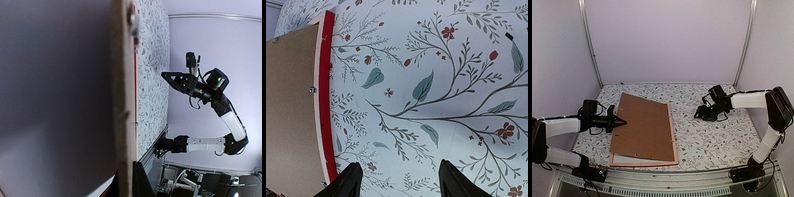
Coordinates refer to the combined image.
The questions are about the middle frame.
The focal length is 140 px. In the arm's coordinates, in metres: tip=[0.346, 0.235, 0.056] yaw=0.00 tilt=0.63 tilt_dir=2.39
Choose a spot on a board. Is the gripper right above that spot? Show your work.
Board: at (290, 102)
Where the gripper would land: (421, 147)
Gap right in the image ≈ -0.226 m
Gap up in the image ≈ 0.045 m
Image right, in the arm's axes = (cos(yaw), sin(yaw)) = (cos(0.00), sin(0.00)) = (1.000, 0.000)
Image up, in the arm's axes = (-sin(yaw), cos(yaw)) = (0.000, 1.000)
Move = gap right × image right + gap up × image up = -0.226 × (1.000, 0.000) + 0.045 × (0.000, 1.000) = (-0.226, 0.045) m
New position = tip + move = (0.346, 0.235) + (-0.226, 0.045) = (0.120, 0.280) m
Distance to move = √((-0.226)² + 0.045²) = 0.230 m
Lined up (within 0.02 m)? 0.230 ≥ 0.02, so no
